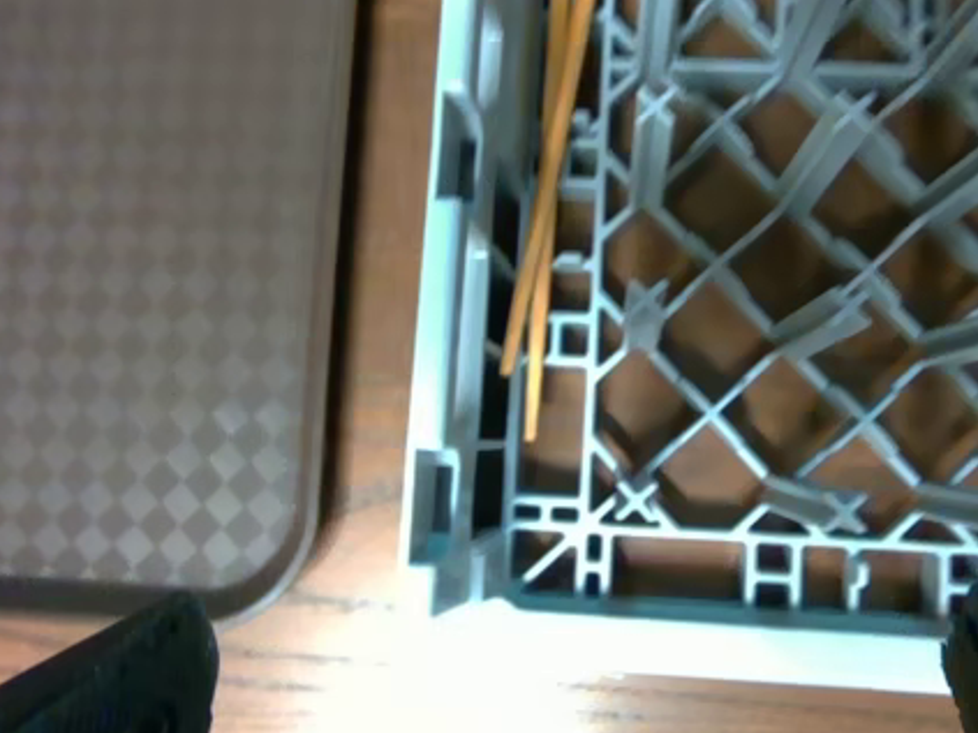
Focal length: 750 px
In the eye-in-hand camera, the up/down gap between the gripper's aim and the thin wooden chopstick at (558, 26) is 7.5cm up.
The forward offset of the thin wooden chopstick at (558, 26) from the gripper's fingertips along the approach axis is 24.1cm.
For the fingers to line up with the thin wooden chopstick at (558, 26), the hand should shift 0.5cm to the left.
